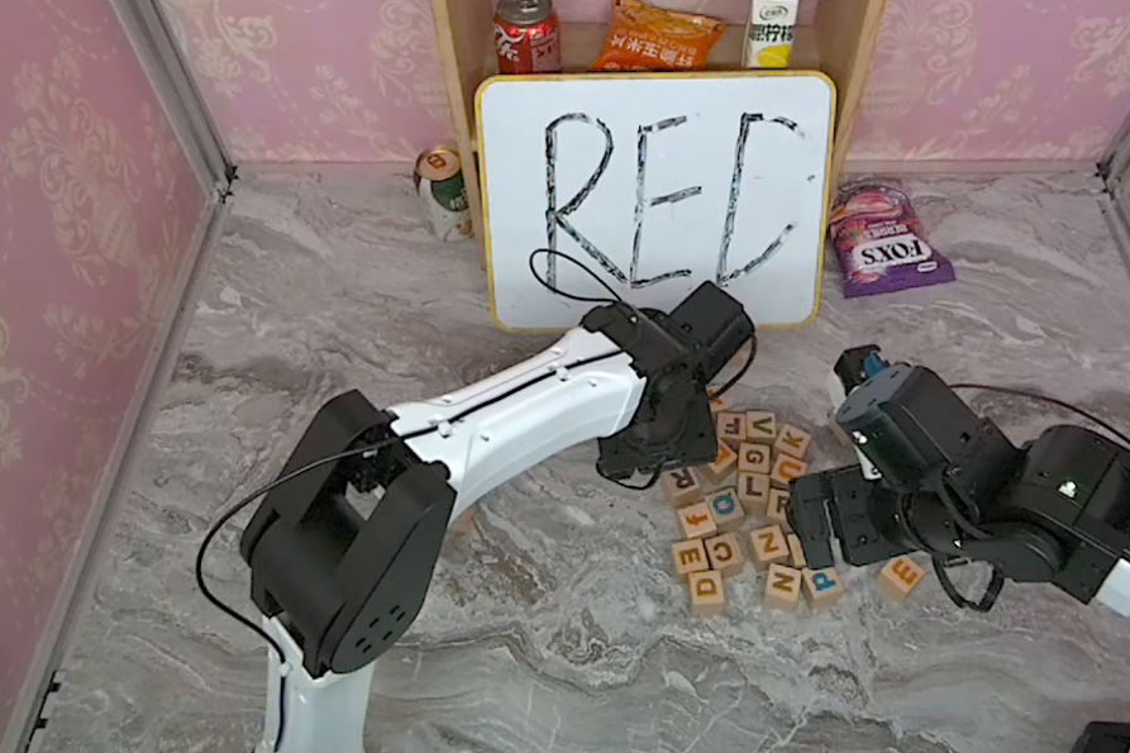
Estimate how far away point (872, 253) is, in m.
1.102
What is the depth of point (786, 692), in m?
0.827
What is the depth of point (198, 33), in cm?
110.8
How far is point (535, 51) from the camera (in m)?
0.920
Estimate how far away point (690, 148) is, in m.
0.924
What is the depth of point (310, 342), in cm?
106.1
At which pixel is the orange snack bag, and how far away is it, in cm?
(638, 36), 99.5 cm
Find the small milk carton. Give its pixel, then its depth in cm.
(776, 3), 89.6 cm
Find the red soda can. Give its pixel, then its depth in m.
(525, 22), 0.908 m
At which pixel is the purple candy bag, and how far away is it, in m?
(882, 243), 1.108 m
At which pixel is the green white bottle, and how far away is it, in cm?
(440, 176), 107.3 cm
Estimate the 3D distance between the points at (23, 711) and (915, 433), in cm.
85.0
